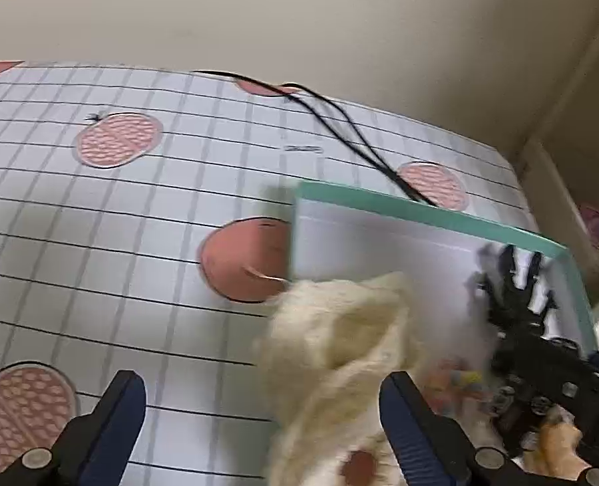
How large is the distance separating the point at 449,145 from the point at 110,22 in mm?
385

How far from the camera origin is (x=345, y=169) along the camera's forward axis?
1.048 feet

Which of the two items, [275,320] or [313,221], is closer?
[275,320]

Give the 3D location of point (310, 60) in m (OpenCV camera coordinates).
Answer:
(0.015, -0.203, 0.423)

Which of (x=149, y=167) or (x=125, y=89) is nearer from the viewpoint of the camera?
(x=149, y=167)

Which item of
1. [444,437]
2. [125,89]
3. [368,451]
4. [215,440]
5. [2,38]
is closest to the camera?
[444,437]

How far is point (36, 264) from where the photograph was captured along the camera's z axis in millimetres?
204

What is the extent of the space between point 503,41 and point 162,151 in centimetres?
38.5

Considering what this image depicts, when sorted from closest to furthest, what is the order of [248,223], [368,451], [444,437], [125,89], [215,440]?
[444,437] < [368,451] < [215,440] < [248,223] < [125,89]

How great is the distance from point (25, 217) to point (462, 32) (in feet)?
1.469

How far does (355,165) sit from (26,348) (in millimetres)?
268

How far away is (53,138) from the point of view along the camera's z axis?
0.879 feet

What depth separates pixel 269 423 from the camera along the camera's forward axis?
187mm

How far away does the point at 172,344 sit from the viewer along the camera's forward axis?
19.9cm

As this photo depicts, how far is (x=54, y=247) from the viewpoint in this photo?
21.4 centimetres

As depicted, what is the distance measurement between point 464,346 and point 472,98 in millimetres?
336

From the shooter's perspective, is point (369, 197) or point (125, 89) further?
point (125, 89)

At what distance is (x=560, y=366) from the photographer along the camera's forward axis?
0.173 metres

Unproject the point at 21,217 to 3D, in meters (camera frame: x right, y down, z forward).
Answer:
(-0.178, -0.020, 0.220)

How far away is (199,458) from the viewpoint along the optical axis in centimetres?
16.8

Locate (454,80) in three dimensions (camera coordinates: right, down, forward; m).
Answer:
(0.184, -0.192, 0.430)

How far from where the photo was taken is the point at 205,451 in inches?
6.71

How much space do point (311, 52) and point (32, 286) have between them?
36.1cm
